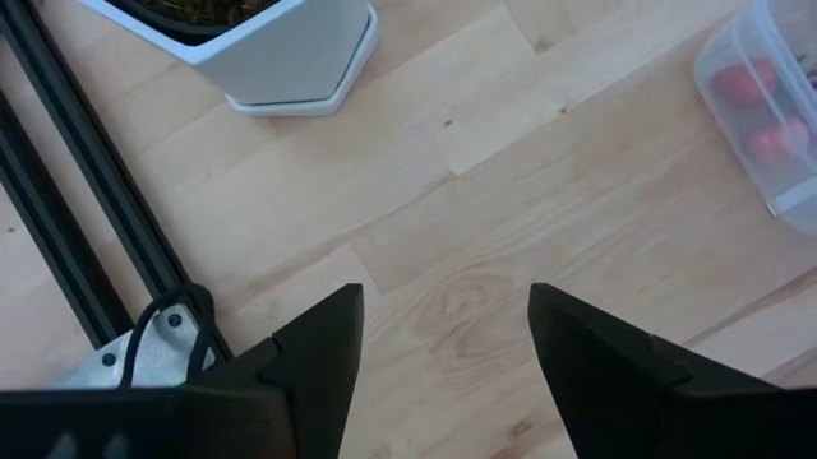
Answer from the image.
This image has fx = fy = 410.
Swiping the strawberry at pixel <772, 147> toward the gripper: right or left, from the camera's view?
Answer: left
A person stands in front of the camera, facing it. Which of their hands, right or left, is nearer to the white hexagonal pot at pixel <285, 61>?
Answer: right
